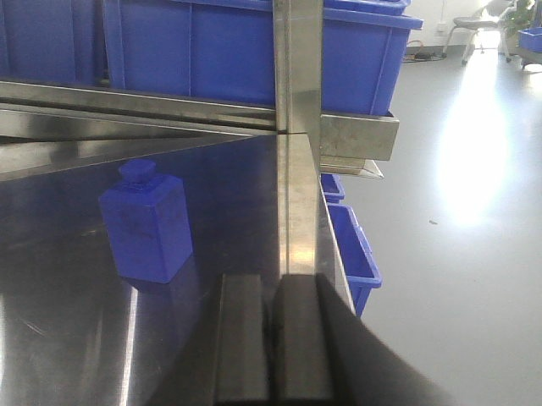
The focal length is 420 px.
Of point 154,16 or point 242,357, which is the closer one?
point 242,357

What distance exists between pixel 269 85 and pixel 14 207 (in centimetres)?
38.3

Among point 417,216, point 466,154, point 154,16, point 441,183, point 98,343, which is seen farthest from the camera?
point 466,154

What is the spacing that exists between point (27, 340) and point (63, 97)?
447 millimetres

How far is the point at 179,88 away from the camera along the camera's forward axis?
2.145 ft

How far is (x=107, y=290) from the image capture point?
0.319m

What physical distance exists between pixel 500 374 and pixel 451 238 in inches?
24.68

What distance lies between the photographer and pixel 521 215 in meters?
1.768

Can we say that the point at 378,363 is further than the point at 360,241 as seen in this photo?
No

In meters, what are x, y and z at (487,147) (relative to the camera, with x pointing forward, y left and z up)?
(2.398, -1.231, 0.227)

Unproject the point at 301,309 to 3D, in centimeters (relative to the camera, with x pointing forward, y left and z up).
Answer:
(9.7, -0.7, -2.8)

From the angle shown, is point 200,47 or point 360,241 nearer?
point 200,47

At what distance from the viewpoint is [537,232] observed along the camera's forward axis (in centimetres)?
165.2

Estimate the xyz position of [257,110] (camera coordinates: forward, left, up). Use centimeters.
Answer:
(64.1, 1.9, 11.8)

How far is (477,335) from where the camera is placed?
1.222 meters

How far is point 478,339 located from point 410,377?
1336mm

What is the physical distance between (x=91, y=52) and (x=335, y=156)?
431 mm

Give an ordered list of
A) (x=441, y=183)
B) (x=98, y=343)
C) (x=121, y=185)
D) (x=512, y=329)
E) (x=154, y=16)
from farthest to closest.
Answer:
(x=441, y=183)
(x=512, y=329)
(x=154, y=16)
(x=121, y=185)
(x=98, y=343)

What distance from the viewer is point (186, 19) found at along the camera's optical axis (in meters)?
0.608

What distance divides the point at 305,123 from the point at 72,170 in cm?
31.2

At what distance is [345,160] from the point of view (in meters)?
0.684

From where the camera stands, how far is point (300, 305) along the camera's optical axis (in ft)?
0.323

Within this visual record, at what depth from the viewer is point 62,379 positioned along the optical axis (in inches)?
9.81
